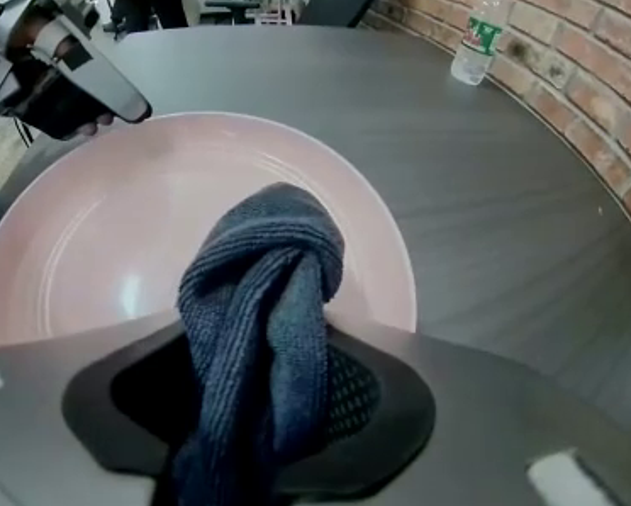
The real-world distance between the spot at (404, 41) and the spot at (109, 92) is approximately 677 mm.
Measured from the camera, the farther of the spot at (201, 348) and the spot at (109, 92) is the spot at (109, 92).
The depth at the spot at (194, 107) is 231 mm.
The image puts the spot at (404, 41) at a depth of 504 mm.
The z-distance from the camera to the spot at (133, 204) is 155 mm.
